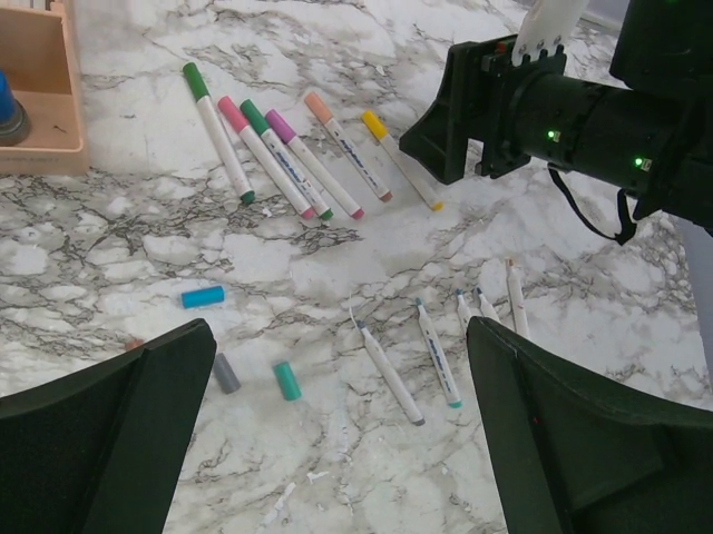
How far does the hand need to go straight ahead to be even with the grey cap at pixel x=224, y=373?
roughly 7.4 centimeters
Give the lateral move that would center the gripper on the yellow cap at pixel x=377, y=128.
2.6 centimeters to the right
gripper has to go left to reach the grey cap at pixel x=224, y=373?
yes
